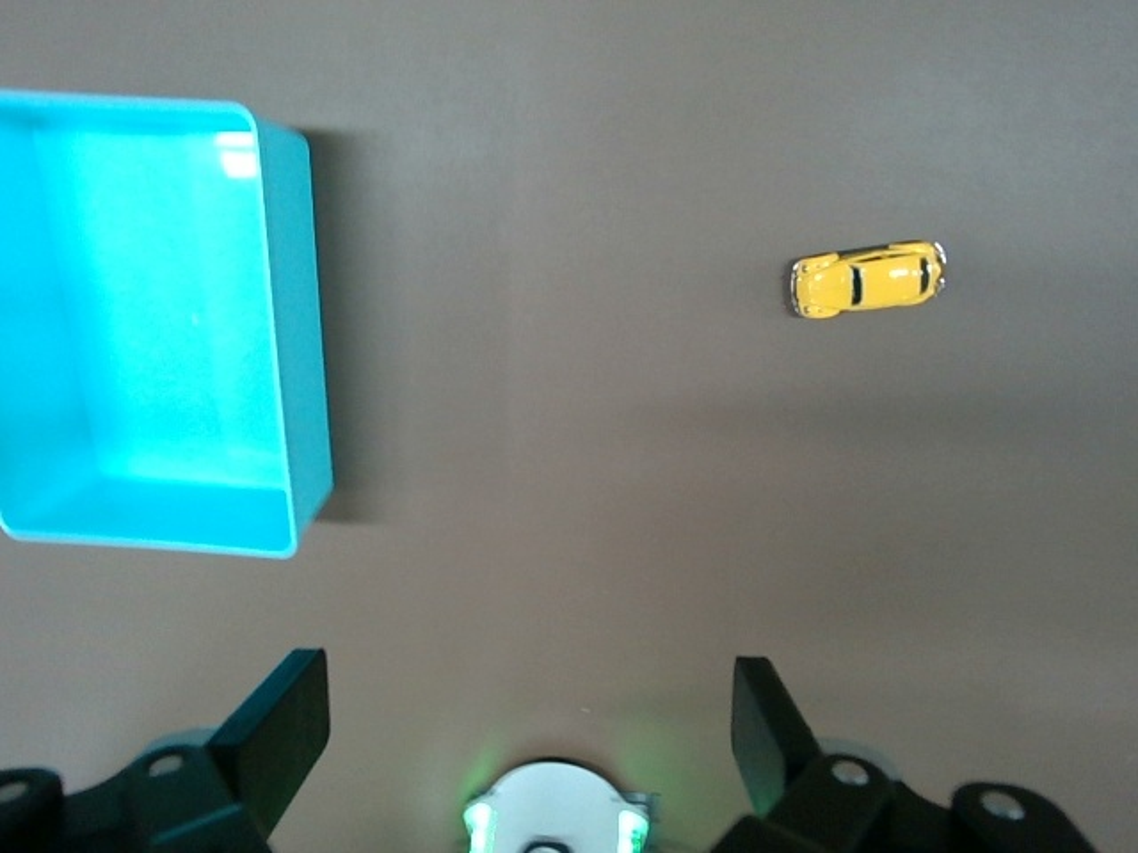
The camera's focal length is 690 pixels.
To keep the yellow beetle car in view, which half of the photo should you cover, the left or right?
left
If you guide a person sharing the camera's view toward the turquoise bin at pixel <164, 400> by clock directions, with 12 straight ahead, is it closer to 3 o'clock or 9 o'clock?
9 o'clock
To tow the yellow beetle car toward the nearer side edge of the picture, do you pull it left?
no
